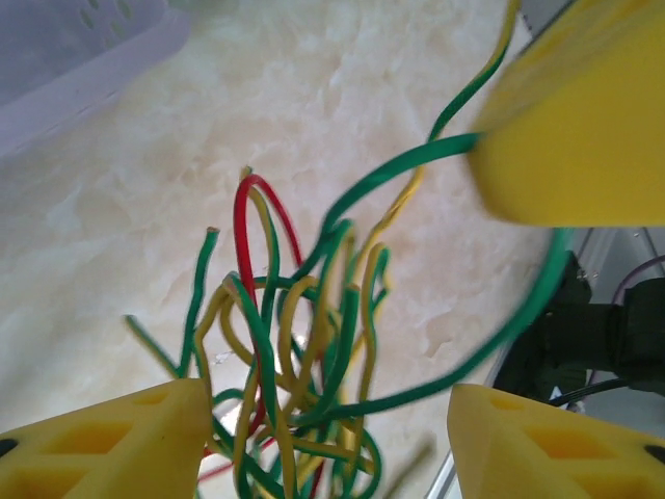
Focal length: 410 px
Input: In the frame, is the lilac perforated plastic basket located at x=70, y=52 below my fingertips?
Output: no
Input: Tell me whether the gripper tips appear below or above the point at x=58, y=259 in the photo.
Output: below
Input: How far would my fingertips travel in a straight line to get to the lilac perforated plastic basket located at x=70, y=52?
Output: approximately 207 mm
